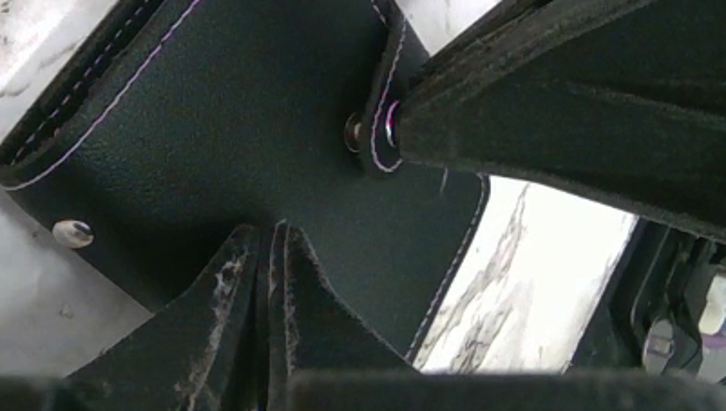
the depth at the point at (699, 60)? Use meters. about 0.13 m
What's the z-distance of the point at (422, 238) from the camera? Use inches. about 8 in
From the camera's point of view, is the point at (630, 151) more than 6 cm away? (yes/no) yes
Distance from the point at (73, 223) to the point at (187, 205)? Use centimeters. about 2 cm
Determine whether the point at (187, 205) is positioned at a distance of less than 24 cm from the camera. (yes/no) yes
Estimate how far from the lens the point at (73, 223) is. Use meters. about 0.13 m
